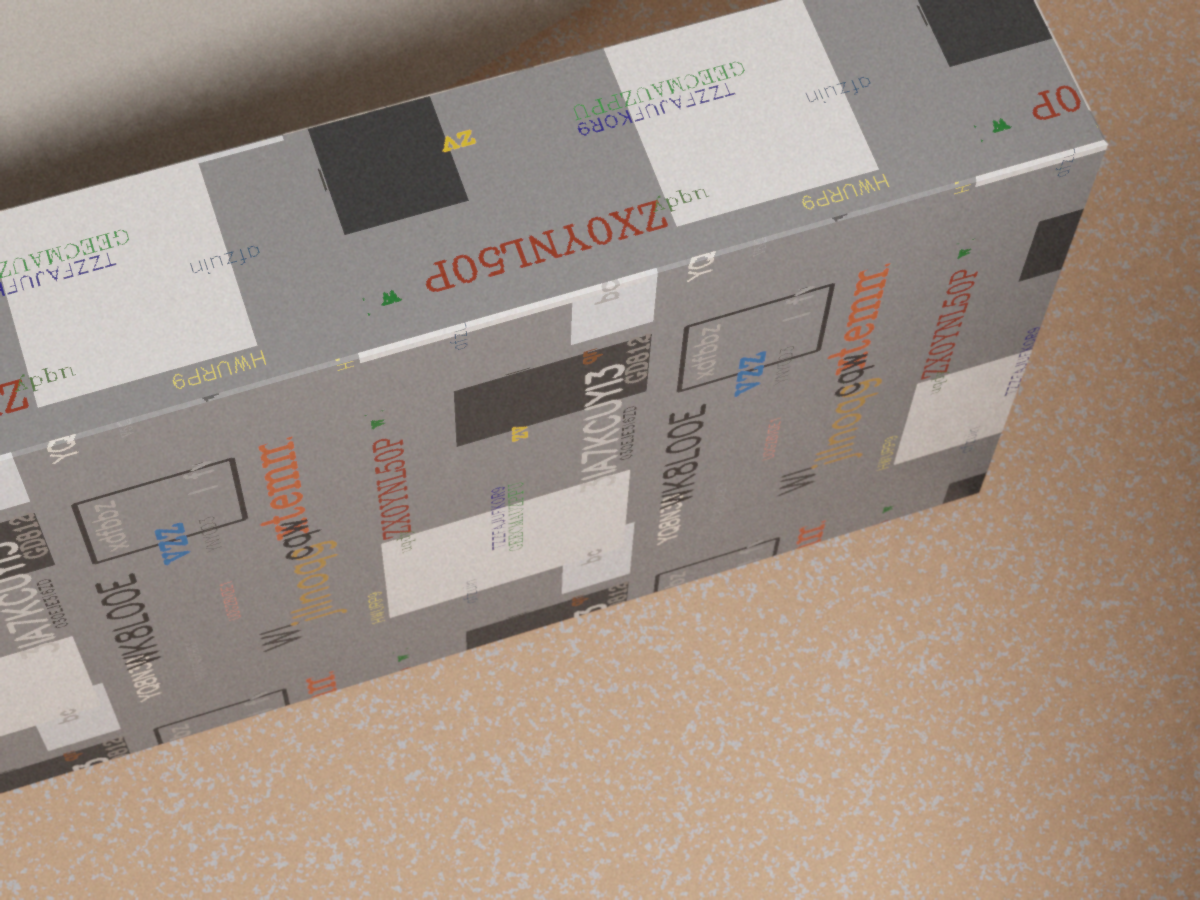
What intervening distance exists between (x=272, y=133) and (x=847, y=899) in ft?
0.853

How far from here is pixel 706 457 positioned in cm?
63.2

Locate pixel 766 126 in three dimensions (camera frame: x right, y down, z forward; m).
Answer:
(0.035, -0.068, 0.556)

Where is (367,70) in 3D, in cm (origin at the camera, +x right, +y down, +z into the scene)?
(-6.5, -10.6, 73.3)

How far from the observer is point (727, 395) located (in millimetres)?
605

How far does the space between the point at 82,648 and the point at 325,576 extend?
58 millimetres

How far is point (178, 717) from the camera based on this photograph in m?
0.664

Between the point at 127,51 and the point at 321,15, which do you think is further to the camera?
the point at 321,15

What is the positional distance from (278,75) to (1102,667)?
0.270 meters

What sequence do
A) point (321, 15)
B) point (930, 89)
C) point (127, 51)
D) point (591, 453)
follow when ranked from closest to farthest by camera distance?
1. point (930, 89)
2. point (591, 453)
3. point (127, 51)
4. point (321, 15)

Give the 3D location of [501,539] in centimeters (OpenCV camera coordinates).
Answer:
(-2.4, 2.2, 63.4)

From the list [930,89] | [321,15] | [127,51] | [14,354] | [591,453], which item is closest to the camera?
[14,354]

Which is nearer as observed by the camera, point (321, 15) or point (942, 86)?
point (942, 86)

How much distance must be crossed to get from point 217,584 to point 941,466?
0.198 m

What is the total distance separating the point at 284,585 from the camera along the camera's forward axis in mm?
615

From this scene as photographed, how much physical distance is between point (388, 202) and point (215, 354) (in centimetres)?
4.9

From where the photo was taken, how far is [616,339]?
56.1cm

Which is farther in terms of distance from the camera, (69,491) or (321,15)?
(321,15)

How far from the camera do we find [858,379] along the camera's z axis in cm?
62.1

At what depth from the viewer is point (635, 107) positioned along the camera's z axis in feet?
1.829

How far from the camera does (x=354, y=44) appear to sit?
718 mm

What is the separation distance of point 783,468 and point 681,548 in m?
0.040

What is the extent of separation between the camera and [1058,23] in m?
0.784
